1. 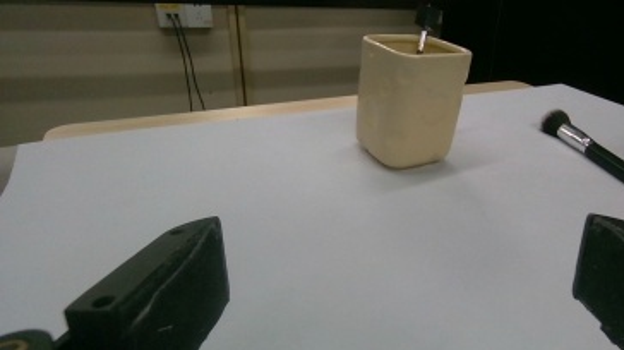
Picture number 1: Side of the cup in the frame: right.
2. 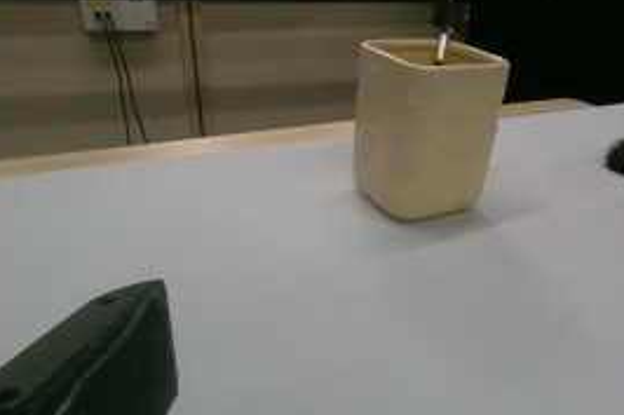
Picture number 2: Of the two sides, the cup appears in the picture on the right.
